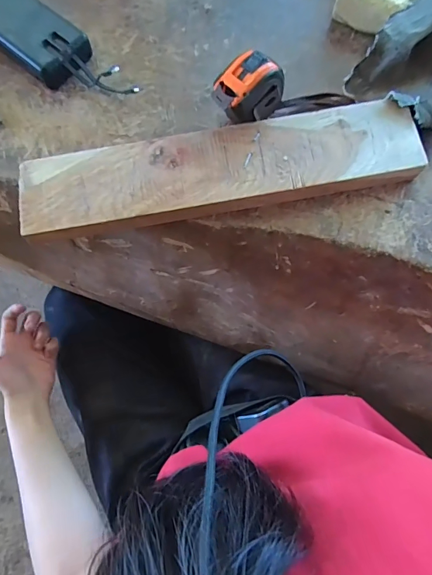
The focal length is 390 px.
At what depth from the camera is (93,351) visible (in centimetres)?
51.5

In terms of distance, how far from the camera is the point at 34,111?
0.431 meters

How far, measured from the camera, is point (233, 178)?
0.384 meters

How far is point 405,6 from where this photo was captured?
0.423 m

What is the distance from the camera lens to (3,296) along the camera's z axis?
3.585ft

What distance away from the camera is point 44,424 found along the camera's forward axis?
0.454 metres

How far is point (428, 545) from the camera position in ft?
0.629

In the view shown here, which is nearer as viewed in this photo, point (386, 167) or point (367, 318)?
point (386, 167)

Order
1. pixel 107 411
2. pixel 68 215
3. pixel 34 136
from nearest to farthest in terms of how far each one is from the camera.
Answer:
1. pixel 68 215
2. pixel 34 136
3. pixel 107 411

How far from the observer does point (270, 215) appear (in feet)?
1.323

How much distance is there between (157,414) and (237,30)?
18.93 inches

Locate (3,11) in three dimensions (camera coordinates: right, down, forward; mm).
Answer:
(-230, -299, 428)

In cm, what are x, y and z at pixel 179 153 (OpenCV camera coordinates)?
(-3.7, -13.2, 39.0)

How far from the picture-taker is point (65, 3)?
1.543 ft

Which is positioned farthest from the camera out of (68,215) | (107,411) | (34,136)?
(107,411)

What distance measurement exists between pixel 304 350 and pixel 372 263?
14.7cm

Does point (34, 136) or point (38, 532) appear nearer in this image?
point (38, 532)

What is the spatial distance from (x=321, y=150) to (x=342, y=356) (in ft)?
0.800

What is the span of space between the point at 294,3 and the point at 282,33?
4.2 cm

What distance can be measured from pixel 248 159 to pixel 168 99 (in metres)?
0.127

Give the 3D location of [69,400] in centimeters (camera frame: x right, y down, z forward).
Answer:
(-19.7, 15.2, 51.6)

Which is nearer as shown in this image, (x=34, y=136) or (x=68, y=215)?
(x=68, y=215)

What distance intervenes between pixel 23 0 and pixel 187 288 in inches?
14.25
